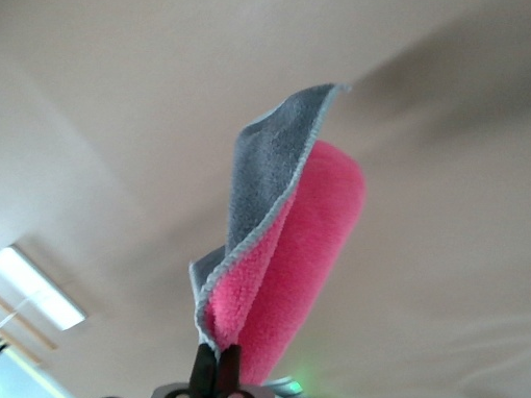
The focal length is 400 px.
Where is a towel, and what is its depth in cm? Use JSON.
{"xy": [253, 272], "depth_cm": 15.2}
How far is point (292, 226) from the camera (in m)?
0.18
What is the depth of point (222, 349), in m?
0.15
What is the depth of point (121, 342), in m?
0.97
